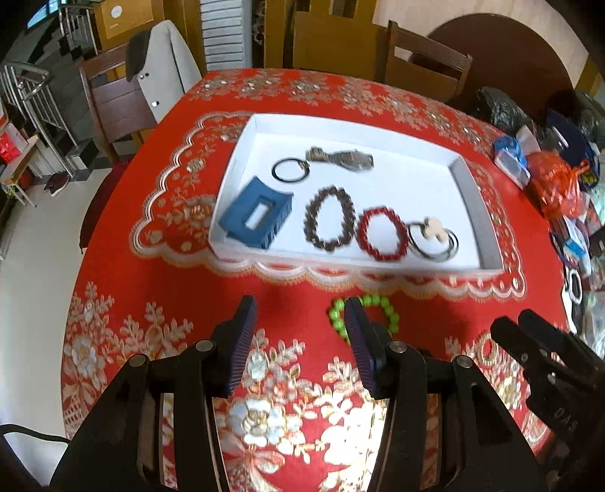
### Work out how far pixel <337, 435> is from the camera's viewpoint.
That's 0.154 metres.

### Work out how far pixel <441, 286> is from the camera's viewpoint.
That's 0.225 metres.

### Work out how far pixel <386, 212> is from the camera's viewpoint.
That's 0.253 metres.

